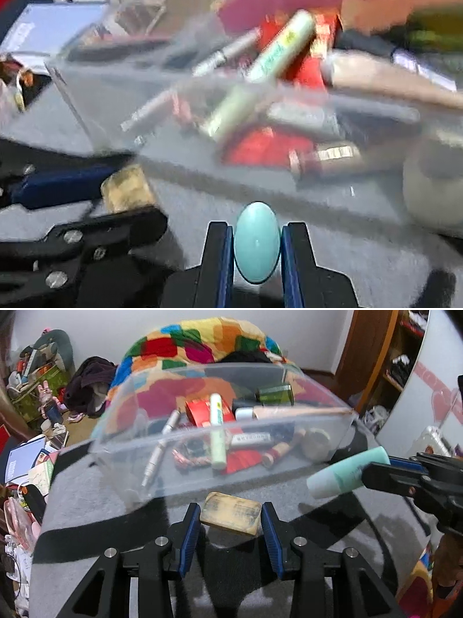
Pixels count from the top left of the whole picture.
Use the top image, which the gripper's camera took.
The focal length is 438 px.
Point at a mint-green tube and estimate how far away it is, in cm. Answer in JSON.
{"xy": [258, 242], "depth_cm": 11.8}
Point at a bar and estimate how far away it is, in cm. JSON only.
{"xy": [126, 187], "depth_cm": 20.7}
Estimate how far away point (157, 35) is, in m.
0.325
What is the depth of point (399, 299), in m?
0.164
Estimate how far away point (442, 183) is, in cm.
16.1
